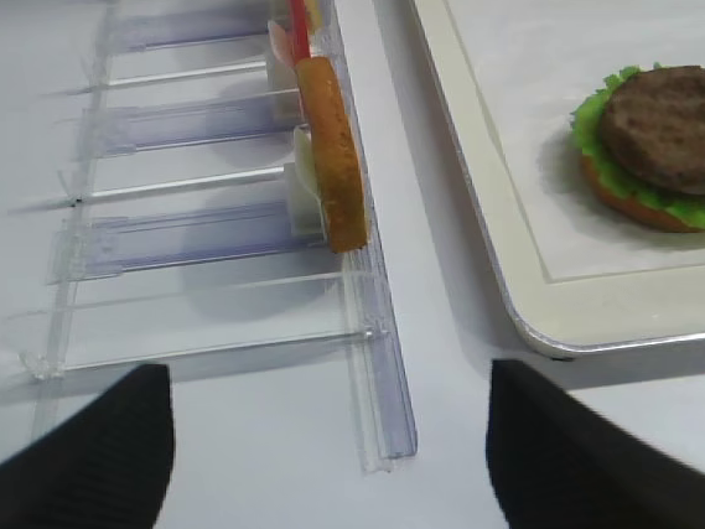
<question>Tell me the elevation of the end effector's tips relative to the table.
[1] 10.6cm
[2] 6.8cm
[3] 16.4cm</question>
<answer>[3]</answer>
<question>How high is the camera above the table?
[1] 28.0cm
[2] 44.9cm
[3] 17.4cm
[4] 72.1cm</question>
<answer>[1]</answer>
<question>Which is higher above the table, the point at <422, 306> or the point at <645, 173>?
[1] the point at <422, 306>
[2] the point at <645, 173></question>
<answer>[2]</answer>
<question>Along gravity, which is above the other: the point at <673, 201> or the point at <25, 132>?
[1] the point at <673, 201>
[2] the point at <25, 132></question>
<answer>[1]</answer>
